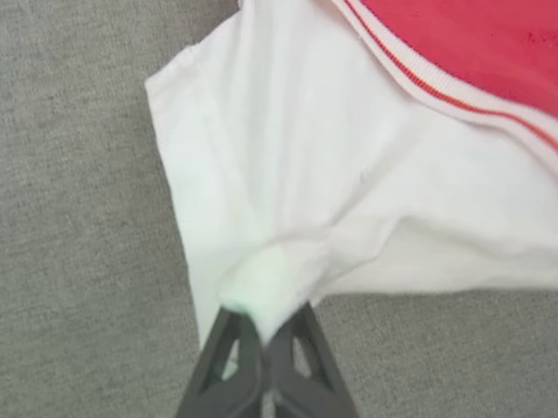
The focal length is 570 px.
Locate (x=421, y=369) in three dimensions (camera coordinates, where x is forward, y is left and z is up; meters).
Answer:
(0.197, -0.049, -0.056)

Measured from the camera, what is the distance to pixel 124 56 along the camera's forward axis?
0.697 feet

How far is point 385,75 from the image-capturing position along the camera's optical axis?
0.183 metres

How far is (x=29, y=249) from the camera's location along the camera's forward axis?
0.189 meters

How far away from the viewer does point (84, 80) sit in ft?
0.682

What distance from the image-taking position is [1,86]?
204 mm

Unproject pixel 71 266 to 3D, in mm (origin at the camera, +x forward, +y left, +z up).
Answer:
(189, 69, -19)

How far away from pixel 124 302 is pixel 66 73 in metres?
0.087

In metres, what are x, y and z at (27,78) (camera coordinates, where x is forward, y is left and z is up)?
(0.206, 0.091, 0.047)

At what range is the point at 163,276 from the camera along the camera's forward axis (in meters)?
0.192

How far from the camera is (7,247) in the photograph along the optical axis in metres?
0.188

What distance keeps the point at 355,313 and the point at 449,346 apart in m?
0.035

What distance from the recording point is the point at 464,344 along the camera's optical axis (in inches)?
7.93

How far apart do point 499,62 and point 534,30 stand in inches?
1.01

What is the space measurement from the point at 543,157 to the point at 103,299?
14.9 cm

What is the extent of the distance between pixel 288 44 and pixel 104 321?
10.7 cm

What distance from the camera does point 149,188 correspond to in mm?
199

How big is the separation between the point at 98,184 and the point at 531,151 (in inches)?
5.66
